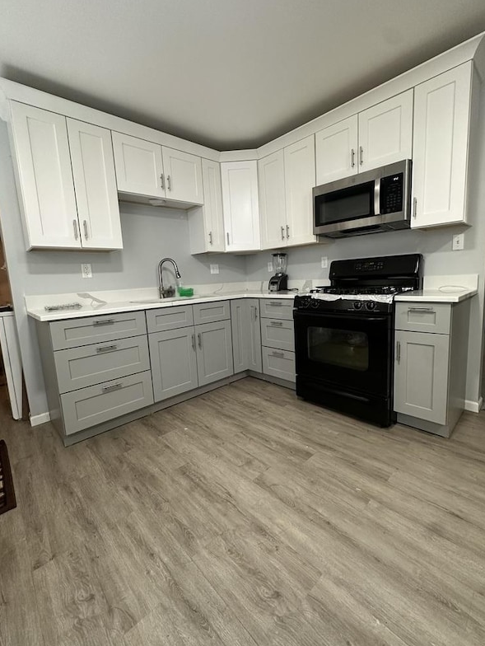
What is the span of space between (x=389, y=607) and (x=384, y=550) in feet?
0.70

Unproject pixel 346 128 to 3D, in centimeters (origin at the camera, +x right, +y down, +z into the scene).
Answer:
(82, -153, 224)

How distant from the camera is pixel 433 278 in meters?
2.23

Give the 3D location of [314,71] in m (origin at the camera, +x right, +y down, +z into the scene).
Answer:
(0.50, -1.76, 1.99)

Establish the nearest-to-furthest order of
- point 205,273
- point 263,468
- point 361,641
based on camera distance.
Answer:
point 361,641, point 263,468, point 205,273

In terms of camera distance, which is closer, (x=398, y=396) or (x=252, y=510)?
(x=252, y=510)

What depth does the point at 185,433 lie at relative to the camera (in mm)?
2154

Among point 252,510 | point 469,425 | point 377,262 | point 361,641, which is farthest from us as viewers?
point 377,262

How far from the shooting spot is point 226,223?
3128mm

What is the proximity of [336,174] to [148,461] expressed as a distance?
2.53 m

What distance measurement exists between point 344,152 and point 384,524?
245cm

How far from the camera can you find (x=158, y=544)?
50.5 inches

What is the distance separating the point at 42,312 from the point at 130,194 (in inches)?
46.5

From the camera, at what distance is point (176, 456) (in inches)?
74.2

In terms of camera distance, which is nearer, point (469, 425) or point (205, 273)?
point (469, 425)

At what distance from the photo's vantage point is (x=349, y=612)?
3.21ft

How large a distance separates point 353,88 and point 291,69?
0.57 meters

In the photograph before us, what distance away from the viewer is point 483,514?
4.29 feet

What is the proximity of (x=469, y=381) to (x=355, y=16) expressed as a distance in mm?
2491

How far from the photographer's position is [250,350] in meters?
3.10

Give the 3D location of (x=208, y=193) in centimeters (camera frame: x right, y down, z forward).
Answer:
(-34, -134, 299)

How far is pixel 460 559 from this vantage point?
1120 millimetres
